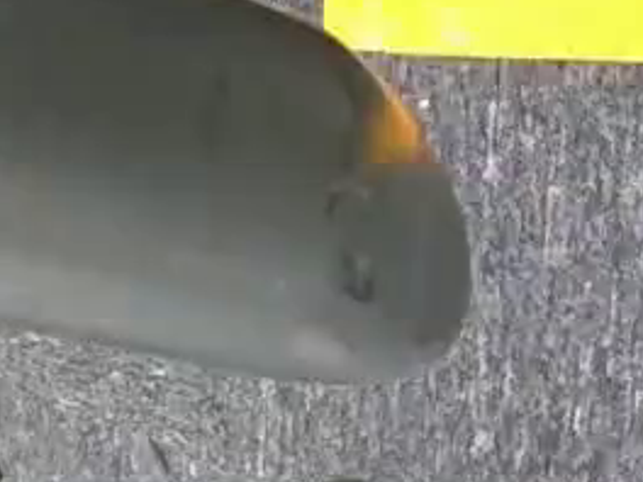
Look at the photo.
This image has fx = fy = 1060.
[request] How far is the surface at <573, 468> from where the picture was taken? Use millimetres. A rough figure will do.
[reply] Maybe 659mm.
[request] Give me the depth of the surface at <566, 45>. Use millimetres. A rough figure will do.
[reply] About 622mm.
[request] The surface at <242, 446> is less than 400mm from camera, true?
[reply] No
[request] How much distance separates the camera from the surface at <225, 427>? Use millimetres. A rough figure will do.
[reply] I'd estimate 795mm.
